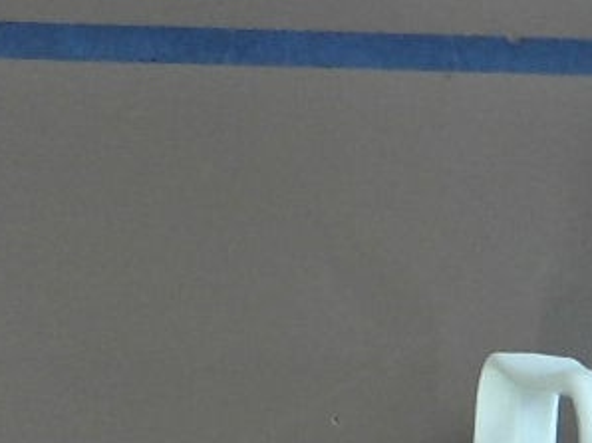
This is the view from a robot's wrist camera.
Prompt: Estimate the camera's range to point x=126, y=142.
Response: 245 millimeters, roughly.

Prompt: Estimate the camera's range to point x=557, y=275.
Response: 244 millimeters, roughly.

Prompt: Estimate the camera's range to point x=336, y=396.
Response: 239 millimeters, roughly.

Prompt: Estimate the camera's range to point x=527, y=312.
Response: 243 millimeters, roughly.

